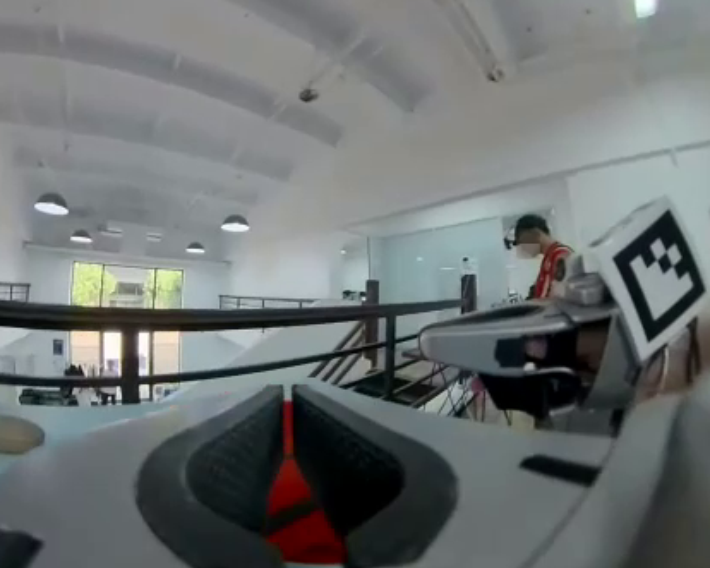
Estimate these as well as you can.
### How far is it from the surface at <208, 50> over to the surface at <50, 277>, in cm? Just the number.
698.3

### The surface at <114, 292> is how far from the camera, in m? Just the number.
5.093

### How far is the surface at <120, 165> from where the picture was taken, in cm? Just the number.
337.9

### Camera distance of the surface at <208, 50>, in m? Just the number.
1.912

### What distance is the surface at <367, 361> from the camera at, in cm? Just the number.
435.6

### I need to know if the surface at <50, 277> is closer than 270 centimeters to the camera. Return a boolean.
False

